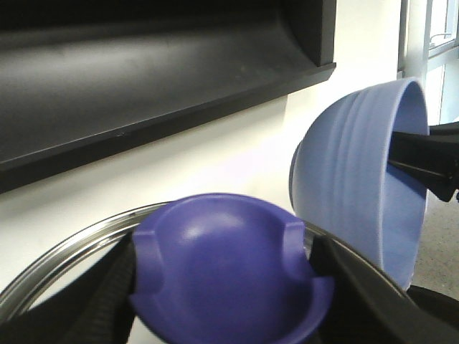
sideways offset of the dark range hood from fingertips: Left: 10cm
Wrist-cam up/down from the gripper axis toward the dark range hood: Up
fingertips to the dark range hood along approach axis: 19cm
